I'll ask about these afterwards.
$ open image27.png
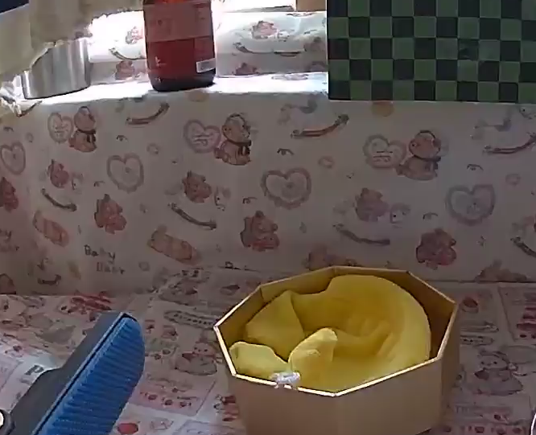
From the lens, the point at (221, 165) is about 367 mm away.
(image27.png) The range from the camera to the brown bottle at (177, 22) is 354 mm.
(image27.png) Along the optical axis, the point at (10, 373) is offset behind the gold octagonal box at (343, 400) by 79 mm.
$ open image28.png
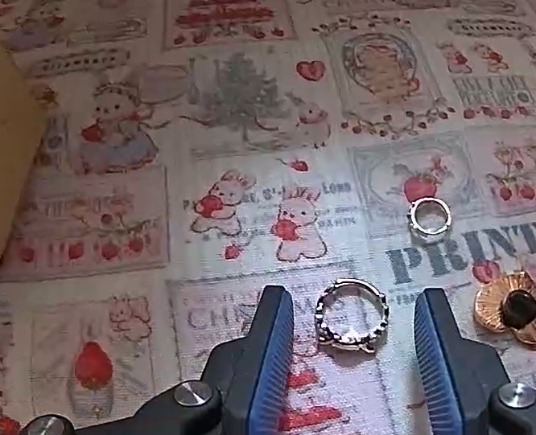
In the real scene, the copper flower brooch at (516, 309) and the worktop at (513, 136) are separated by 70 mm, point to point.
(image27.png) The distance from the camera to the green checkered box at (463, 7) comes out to 256 mm.
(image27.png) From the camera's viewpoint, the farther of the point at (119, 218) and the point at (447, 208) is the point at (119, 218).
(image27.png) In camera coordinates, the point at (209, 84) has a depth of 387 mm.
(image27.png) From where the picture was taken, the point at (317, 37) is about 413 mm away.
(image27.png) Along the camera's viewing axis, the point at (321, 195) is 356 mm out.
